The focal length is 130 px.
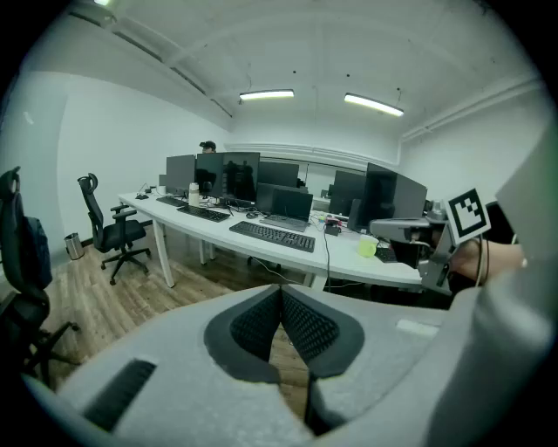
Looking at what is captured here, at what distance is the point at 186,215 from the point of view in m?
0.807

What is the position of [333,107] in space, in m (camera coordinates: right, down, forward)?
(1.437, -3.011, 2.700)

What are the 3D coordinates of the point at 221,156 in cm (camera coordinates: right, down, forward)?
(-44.2, -49.9, 91.0)

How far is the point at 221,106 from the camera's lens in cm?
307.6

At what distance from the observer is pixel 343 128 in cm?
286.7

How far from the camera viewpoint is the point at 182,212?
842 millimetres

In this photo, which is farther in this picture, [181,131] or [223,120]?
[223,120]

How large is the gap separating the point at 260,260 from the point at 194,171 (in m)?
1.312

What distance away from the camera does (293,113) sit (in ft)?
10.028

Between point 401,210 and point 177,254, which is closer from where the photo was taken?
point 401,210

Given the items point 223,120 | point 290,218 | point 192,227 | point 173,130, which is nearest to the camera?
point 192,227

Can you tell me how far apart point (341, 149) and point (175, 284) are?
13.921 ft

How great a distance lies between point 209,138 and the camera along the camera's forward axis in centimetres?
308.3

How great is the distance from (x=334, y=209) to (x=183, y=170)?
1511 millimetres

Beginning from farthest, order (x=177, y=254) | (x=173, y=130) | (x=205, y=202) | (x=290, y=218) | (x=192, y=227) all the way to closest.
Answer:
(x=173, y=130) > (x=177, y=254) > (x=205, y=202) > (x=290, y=218) > (x=192, y=227)

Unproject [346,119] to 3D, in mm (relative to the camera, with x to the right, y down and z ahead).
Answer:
(1777, -2701, 2737)

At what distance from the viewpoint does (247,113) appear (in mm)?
3426

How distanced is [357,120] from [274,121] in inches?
91.41

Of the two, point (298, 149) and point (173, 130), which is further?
point (298, 149)

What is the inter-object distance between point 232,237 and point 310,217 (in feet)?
2.394

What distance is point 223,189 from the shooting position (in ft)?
3.222

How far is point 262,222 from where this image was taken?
34.28 inches

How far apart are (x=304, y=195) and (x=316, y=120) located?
3333mm
